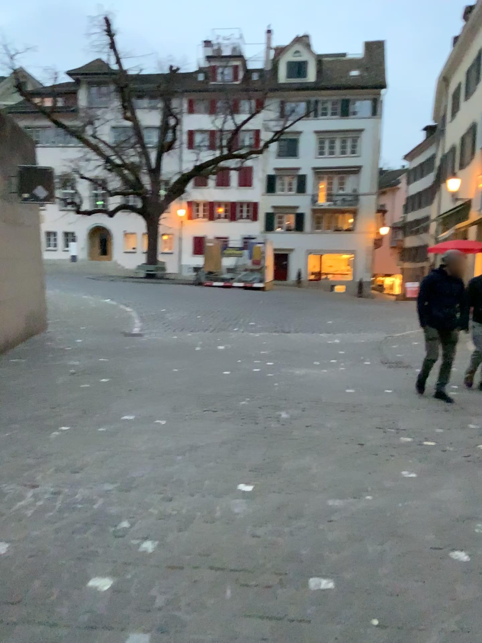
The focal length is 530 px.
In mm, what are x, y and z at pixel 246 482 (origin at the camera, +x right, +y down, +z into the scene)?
(39, 1073, 3393)

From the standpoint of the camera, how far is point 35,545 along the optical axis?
250cm

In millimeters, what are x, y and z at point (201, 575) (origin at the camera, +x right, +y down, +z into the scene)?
(-173, 1153, 2346)

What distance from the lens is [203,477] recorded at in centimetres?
343

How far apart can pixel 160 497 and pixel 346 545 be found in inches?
42.9

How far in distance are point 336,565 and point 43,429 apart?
2611 millimetres

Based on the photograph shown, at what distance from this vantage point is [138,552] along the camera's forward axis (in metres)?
2.49

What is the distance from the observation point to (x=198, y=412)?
191 inches

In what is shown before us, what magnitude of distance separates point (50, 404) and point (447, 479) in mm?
3336

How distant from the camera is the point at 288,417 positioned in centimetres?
487

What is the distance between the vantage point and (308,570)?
2.44 m

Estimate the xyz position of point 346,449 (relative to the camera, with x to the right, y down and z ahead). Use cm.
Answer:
(83, 105, 412)

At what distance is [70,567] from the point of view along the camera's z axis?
2338 mm

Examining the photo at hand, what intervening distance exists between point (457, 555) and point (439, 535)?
0.20 m

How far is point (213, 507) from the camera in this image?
3016mm

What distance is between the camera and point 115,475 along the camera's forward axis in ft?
11.1
